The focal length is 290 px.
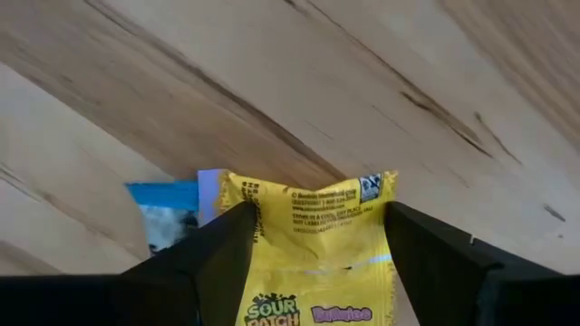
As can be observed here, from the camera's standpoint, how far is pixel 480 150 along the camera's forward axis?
0.096 metres

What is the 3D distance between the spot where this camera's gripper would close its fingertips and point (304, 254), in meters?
0.017

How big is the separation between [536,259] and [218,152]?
0.127 m

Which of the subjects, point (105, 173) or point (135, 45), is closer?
point (135, 45)

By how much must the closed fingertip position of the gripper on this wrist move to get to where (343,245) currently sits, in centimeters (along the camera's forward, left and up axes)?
(0.0, -0.7, -1.2)

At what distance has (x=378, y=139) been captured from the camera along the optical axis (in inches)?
3.85

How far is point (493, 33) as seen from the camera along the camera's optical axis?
0.265ft

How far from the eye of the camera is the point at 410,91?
90 millimetres

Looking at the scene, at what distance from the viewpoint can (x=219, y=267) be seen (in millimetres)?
70

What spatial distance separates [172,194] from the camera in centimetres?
11.0

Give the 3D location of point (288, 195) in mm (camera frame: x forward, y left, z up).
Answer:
(102, 2, -11)

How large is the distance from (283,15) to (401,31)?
34 millimetres

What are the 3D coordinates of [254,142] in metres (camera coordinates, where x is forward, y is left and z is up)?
(0.103, 0.014, 0.007)

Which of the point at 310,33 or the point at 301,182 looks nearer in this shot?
the point at 310,33

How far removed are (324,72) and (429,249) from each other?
0.192 feet

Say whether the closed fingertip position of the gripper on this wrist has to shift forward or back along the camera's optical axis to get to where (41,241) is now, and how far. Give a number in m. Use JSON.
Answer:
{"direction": "forward", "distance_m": 0.028}

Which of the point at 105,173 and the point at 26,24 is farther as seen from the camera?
the point at 105,173

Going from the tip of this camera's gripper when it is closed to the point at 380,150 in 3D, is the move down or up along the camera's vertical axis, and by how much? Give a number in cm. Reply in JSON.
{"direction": "up", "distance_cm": 2.3}

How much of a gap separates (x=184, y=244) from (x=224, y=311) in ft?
0.068

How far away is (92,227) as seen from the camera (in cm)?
13.0

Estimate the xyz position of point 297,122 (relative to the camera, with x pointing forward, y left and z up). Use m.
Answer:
(0.098, -0.001, 0.013)

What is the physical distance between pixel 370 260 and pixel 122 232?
107 millimetres

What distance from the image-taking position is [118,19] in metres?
0.090

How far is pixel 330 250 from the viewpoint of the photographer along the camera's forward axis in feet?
0.355
